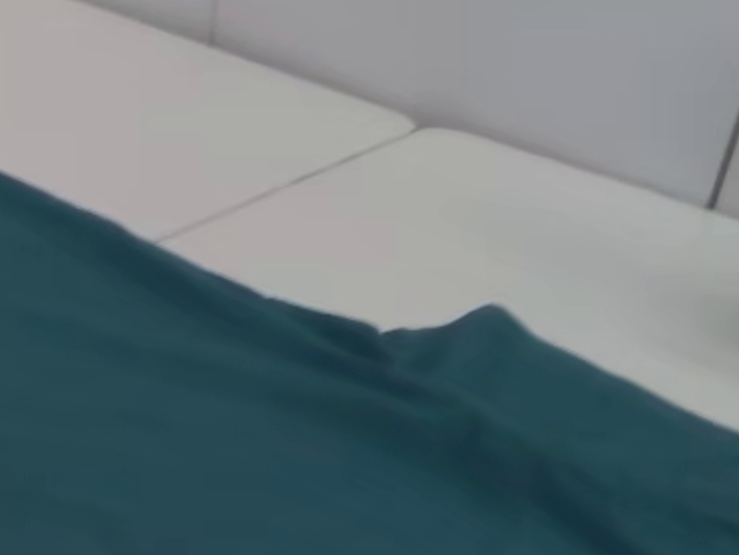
How far does the point at column 355, row 466 lie from the point of view of this shot?
Approximately 44 cm.
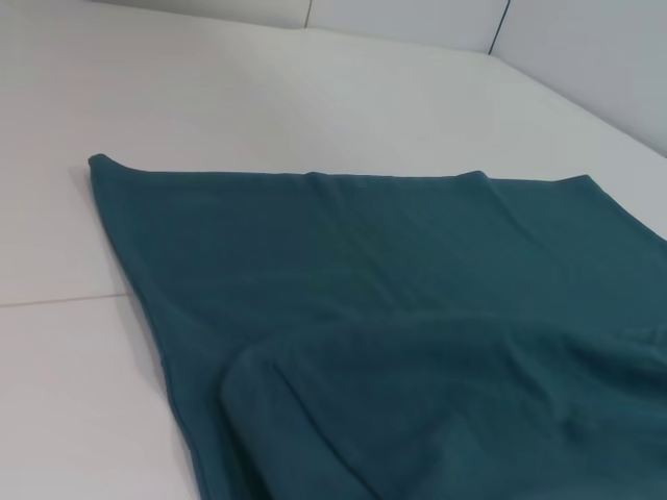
How far does the point at column 169, row 349 lie from the point of view of this shot?
Approximately 34 cm.
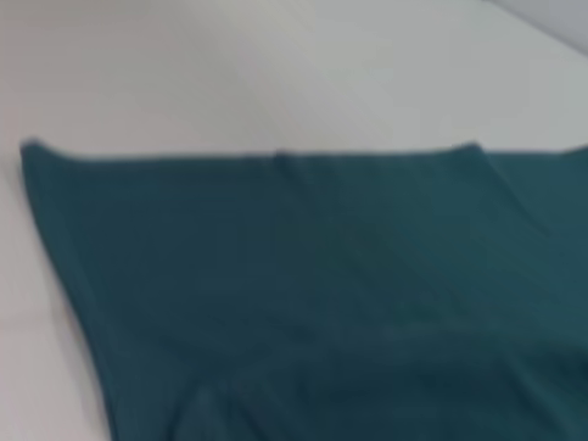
How far does the point at column 581, row 370 lie from the point of view of this shot?
Approximately 42 cm.
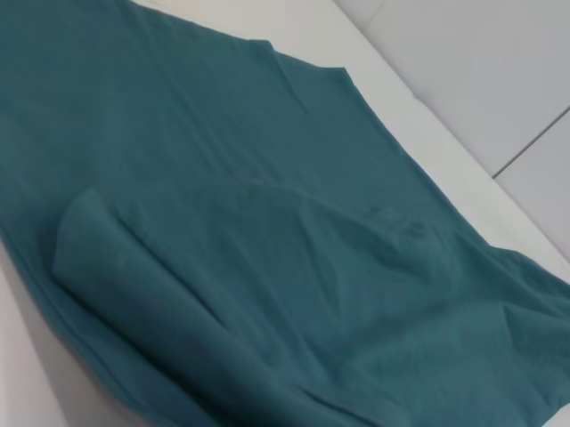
How far does the point at column 522, row 331 lie from the point of view of this shot?
Approximately 50 cm.
